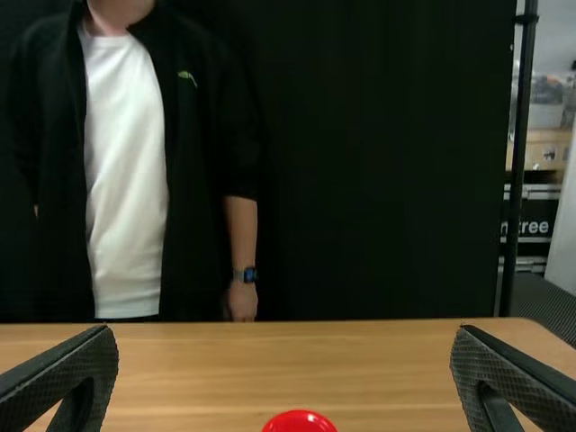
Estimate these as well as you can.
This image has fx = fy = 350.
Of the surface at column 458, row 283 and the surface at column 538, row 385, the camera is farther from the surface at column 458, row 283.
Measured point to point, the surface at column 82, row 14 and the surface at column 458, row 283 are 106 centimetres apart.
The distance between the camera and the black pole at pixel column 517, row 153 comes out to 97 centimetres.
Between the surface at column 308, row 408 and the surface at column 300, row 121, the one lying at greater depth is the surface at column 300, row 121.
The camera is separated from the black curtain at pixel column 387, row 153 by 86 centimetres.
